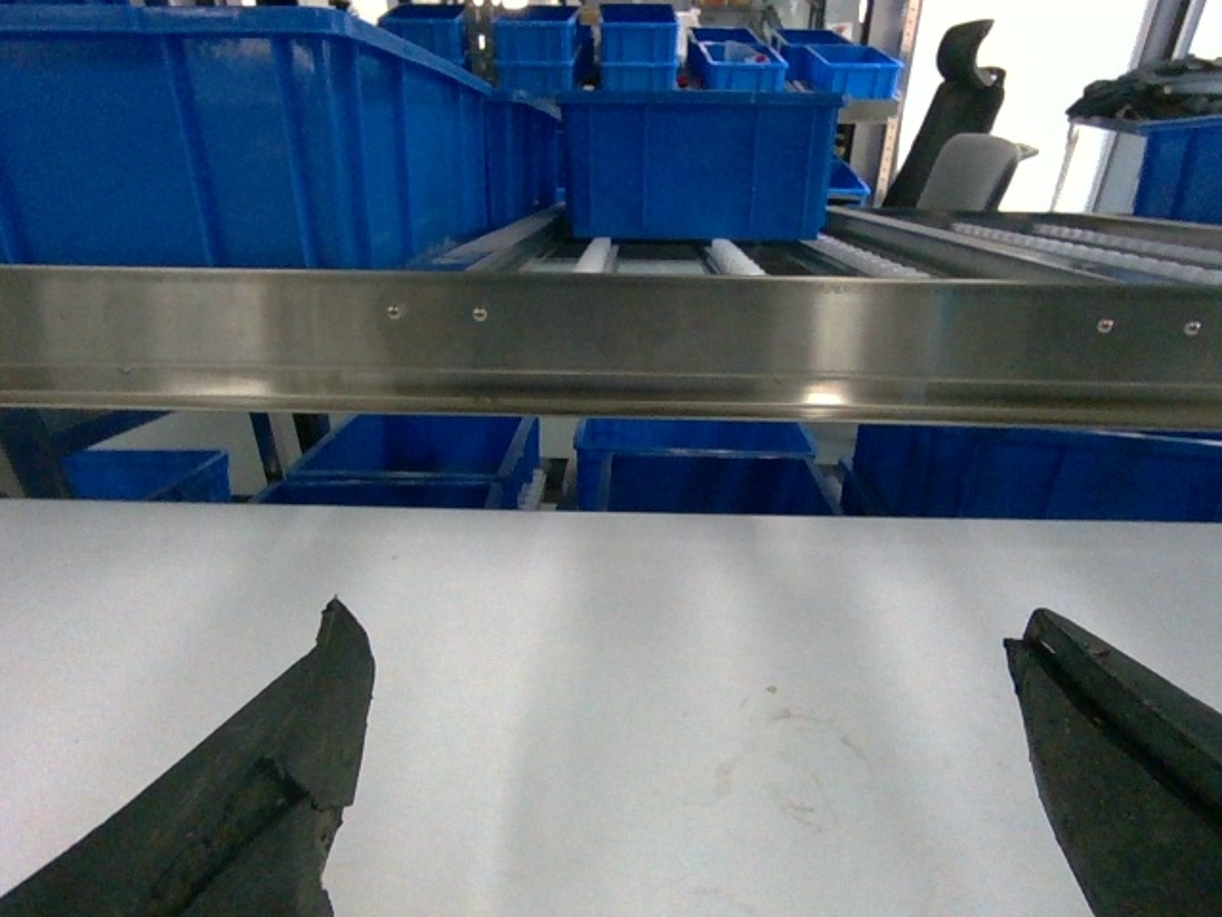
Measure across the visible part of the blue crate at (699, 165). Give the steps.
True size: about 30.2 cm
Edges: (569, 164), (828, 167)
Apparent size = sqrt((828 - 569)^2 + (167 - 164)^2) = 259 px
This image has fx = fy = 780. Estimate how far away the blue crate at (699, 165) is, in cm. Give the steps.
Distance = focal length * true size / apparent size = 780 * 30.2 / 259 = 90.9 cm
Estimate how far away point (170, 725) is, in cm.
41.2
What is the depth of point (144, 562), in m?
0.534
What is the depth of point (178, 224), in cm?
50.0
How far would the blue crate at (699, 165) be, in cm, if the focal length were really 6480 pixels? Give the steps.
Distance = focal length * true size / apparent size = 6480 * 30.2 / 259 = 755.6 cm
